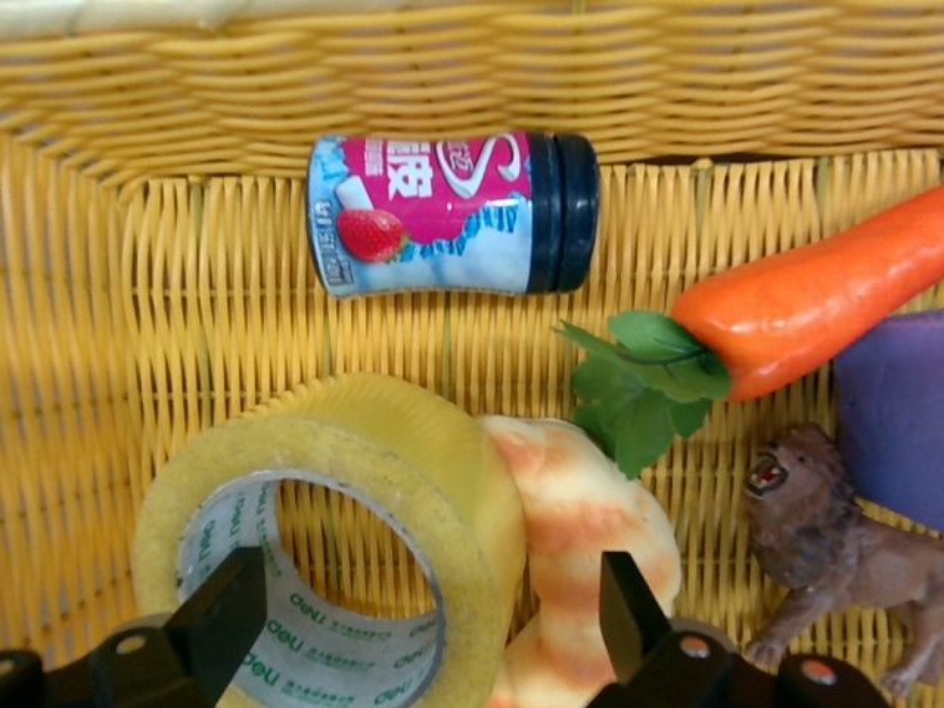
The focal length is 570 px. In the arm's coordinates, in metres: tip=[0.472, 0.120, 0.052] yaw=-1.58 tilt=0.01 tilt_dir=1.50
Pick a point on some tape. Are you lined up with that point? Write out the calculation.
Tape: at (375, 438)
Where the gripper would land: (438, 563)
Gap right in the picture ≈ -0.014 m
Gap up in the picture ≈ 0.040 m
Picture right, in the arm's axes = (cos(yaw), sin(yaw)) = (cos(-1.58), sin(-1.58)) = (-0.009, -1.000)
Picture up, in the arm's axes = (-sin(yaw), cos(yaw)) = (1.000, -0.009)
Move = gap right × picture right + gap up × picture up = -0.014 × (-0.009, -1.000) + 0.040 × (1.000, -0.009) = (0.040, 0.014) m
Goal = tip + move = (0.472, 0.120) + (0.040, 0.014) = (0.512, 0.134) m
Length of the move = √(0.040² + 0.014²) = 0.042 m
Lined up (within 0.02 m)? 0.042 ≥ 0.02, so no
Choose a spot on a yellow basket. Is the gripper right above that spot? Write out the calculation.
Yellow basket: at (752, 129)
Where the gripper would land: (438, 563)
Gap right in the picture ≈ 0.102 m
Gap up in the picture ≈ 0.128 m
Picture right, in the arm's axes = (cos(yaw), sin(yaw)) = (cos(-1.58), sin(-1.58)) = (-0.009, -1.000)
Picture up, in the arm's axes = (-sin(yaw), cos(yaw)) = (1.000, -0.009)
Move = gap right × picture right + gap up × picture up = 0.102 × (-0.009, -1.000) + 0.128 × (1.000, -0.009) = (0.127, -0.103) m
Goal = tip + move = (0.472, 0.120) + (0.127, -0.103) = (0.599, 0.017) m
Length of the move = √(0.127² + (-0.103)²) = 0.164 m
Lined up (within 0.02 m)? 0.164 ≥ 0.02, so no
